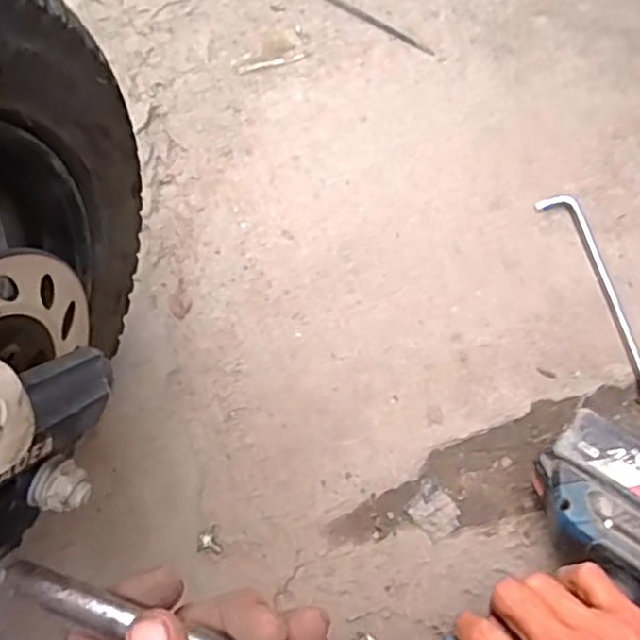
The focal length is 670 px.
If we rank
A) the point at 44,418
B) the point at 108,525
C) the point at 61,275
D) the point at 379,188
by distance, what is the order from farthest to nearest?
the point at 379,188 → the point at 108,525 → the point at 61,275 → the point at 44,418

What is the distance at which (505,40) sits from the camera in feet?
1.88

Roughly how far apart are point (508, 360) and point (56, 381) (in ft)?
1.15

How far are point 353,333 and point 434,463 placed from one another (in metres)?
0.12

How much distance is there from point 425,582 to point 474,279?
0.23 meters

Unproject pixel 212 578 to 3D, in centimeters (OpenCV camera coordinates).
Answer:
(-7.7, 18.6, 48.7)

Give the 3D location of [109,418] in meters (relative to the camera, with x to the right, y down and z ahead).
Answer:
(-0.159, 0.074, 0.509)

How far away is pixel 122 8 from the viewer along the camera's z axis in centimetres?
58.9

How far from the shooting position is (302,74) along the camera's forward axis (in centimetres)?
57.0

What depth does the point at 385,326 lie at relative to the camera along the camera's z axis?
525 millimetres

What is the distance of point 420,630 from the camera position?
48.2 cm

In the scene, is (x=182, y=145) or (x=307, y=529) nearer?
(x=307, y=529)

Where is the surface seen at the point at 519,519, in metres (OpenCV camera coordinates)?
(0.149, 0.149, 0.500)

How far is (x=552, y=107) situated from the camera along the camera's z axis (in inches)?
22.07

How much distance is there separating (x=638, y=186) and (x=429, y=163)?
173mm

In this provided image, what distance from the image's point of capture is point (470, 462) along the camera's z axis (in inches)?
20.13

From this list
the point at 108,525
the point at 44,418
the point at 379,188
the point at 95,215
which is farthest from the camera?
the point at 379,188

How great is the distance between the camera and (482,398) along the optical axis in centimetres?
51.1

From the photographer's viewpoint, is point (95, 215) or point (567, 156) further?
point (567, 156)

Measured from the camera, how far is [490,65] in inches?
22.42

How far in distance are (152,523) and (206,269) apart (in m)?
0.20

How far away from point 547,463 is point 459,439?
0.08 meters
